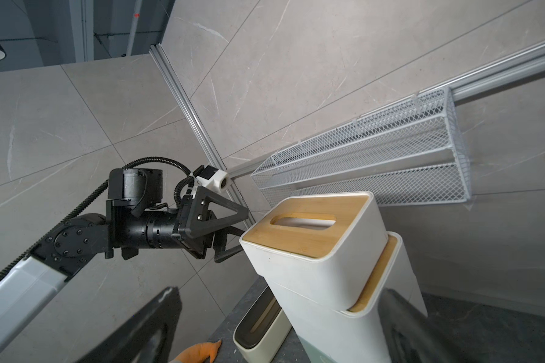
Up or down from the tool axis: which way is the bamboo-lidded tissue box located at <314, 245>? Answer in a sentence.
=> Move the gripper down.
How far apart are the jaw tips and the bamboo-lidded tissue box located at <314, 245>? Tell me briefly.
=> 12.5 cm in a straight line.
